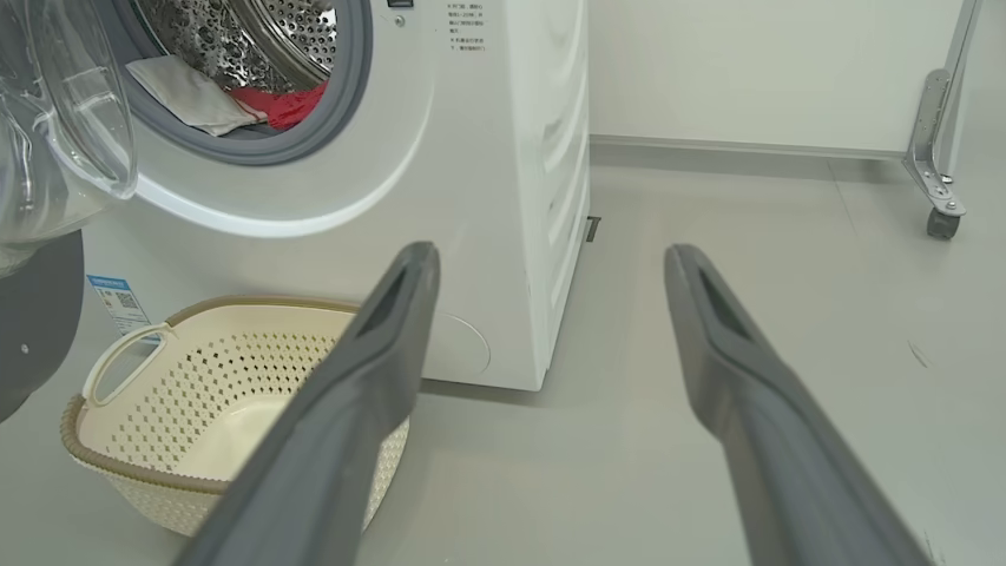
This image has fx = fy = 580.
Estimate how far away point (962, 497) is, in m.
0.51
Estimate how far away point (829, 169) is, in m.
1.09
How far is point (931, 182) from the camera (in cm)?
92.1
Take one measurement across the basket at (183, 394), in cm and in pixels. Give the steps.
Real size ≈ 22.7 cm
Opposite edges: (115, 488), (256, 297)
Size in pixels = sqrt((256 - 115)^2 + (488 - 297)^2) = 237 px
